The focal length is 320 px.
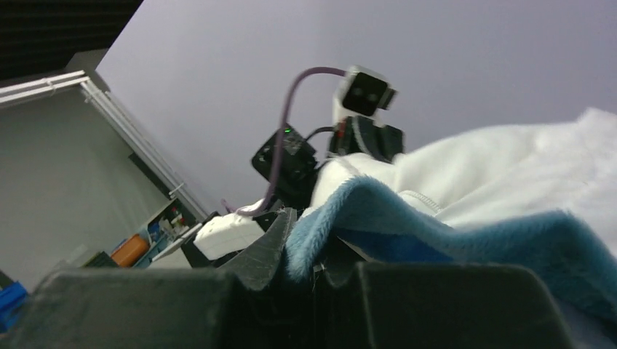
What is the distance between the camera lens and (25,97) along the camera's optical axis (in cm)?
72.4

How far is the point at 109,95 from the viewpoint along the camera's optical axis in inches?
34.68

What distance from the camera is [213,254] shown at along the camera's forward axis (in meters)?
0.56

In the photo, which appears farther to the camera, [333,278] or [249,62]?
[249,62]

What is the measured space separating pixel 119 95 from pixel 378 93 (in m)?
0.82

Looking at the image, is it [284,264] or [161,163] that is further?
[161,163]

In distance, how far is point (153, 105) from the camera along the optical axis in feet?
2.80

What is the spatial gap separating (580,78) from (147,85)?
949 mm

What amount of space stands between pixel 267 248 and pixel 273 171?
27.9 centimetres

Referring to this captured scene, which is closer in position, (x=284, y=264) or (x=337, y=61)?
(x=284, y=264)

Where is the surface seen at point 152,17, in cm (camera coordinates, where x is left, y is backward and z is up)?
(35.8, -72.9, 36.5)

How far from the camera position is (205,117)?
0.82 m

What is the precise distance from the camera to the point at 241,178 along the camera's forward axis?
0.89 m

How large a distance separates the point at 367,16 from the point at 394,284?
657mm

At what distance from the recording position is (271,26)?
0.66m

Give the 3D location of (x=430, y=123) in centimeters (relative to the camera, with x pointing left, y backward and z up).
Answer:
(-26.4, -66.8, 10.6)

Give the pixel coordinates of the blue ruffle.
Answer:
[379, 211]

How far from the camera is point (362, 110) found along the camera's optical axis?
1.091ft
